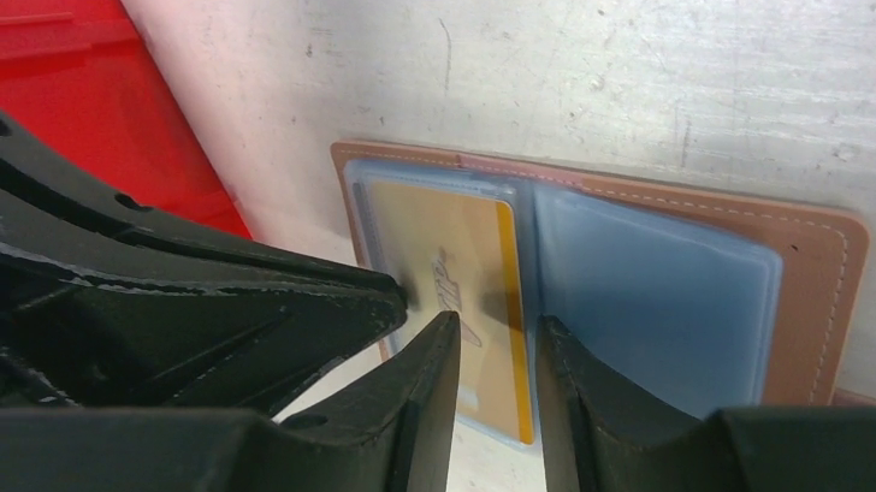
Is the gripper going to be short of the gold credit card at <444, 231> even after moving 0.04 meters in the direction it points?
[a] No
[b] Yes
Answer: a
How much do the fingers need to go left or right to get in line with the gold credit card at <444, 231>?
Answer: 15 millimeters to the left
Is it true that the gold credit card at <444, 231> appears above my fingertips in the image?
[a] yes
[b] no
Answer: a
